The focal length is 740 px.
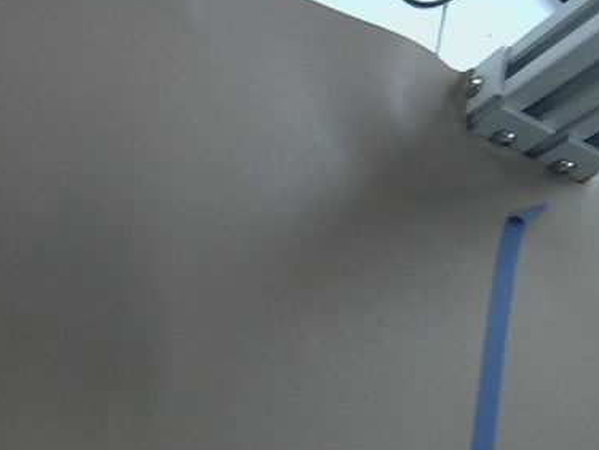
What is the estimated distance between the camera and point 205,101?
0.277 metres

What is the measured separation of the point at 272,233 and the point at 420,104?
0.098m

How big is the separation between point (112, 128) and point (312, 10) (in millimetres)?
107

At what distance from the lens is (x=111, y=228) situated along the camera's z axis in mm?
246

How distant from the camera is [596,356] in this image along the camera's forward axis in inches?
12.53

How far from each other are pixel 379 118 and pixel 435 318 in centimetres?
8.5

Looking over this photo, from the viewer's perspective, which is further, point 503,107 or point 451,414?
point 503,107

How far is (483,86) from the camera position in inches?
12.60

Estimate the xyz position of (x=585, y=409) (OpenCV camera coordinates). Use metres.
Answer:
(0.115, 0.074, 0.306)

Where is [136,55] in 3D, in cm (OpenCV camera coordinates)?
(-6.0, -6.3, 27.1)

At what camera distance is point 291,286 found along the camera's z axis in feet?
0.876

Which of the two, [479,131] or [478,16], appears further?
[478,16]

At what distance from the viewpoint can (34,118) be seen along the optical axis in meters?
0.246

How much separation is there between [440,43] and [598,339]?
24.2 cm

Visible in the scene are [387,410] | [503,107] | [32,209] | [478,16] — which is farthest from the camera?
[478,16]

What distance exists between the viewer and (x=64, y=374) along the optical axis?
224 millimetres

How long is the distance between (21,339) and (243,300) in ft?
0.244

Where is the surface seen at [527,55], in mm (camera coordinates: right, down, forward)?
(93, -69, 307)

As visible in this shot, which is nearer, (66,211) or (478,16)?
(66,211)

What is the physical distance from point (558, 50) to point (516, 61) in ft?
0.102

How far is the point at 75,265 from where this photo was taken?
0.237 m

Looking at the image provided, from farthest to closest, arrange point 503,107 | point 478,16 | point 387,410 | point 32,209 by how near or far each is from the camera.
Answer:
point 478,16 > point 503,107 > point 387,410 > point 32,209

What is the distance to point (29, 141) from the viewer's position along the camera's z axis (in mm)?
243
